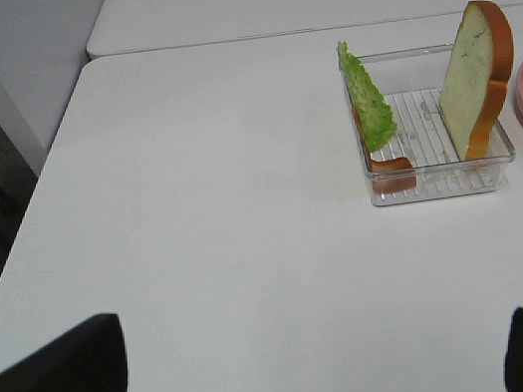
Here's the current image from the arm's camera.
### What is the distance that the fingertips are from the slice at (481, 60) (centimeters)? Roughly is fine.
39 cm.

